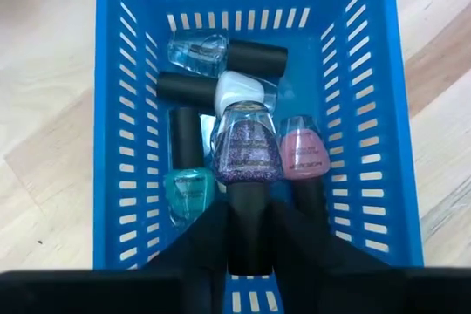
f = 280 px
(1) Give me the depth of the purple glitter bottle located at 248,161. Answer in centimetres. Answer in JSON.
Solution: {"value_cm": 9.7}
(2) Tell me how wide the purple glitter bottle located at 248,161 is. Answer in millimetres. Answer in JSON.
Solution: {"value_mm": 22}
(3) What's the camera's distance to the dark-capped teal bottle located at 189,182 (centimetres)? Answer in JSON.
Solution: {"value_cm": 13.4}
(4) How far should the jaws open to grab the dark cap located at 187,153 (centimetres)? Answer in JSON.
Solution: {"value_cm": 1.6}
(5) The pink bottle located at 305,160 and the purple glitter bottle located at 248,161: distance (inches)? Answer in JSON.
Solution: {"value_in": 1.8}
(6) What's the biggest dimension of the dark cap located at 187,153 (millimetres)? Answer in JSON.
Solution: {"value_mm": 31}
